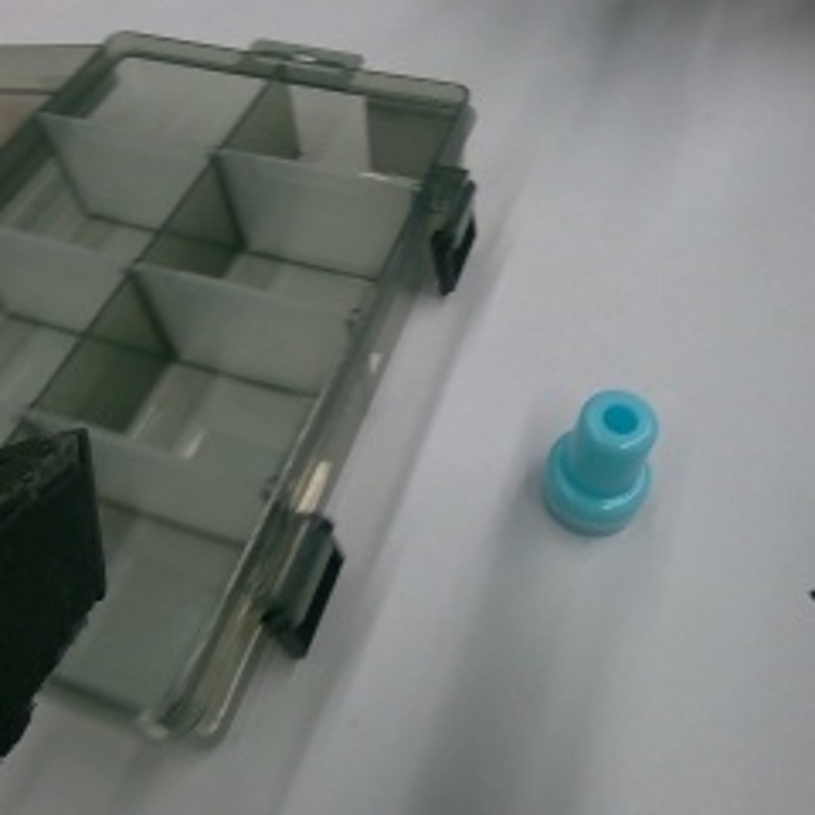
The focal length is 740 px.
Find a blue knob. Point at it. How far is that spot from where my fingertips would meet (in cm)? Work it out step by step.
Where the fingertips would meet: pixel (457, 456), depth: about 11.4 cm
Blue knob: pixel (595, 470), depth: about 17.2 cm
Forward = object depth - fingertip depth = 17.2 - 11.4 = 5.8 cm
Right of the fingertips: about 3.8 cm
Down from the fingertips: about 0.7 cm
Distance = sqrt(forward^2 + right^2 + down^2) = sqrt(5.8^2 + 3.8^2 + 0.7^2) = 7.0 cm
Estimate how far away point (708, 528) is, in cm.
19.3
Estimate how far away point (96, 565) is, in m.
0.083
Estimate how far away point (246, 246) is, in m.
0.247
